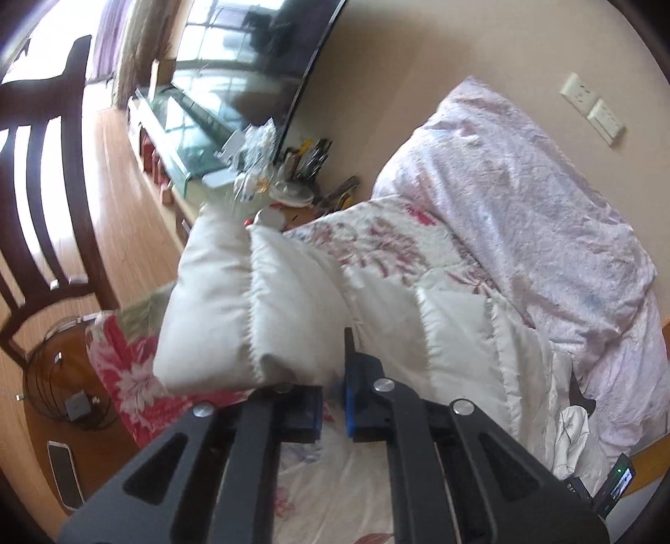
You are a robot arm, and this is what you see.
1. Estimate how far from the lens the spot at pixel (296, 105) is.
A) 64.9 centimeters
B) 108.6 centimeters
A)
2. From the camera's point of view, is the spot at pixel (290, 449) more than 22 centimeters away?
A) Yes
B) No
B)
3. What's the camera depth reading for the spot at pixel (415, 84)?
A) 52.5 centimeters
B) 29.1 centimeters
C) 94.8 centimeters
A)
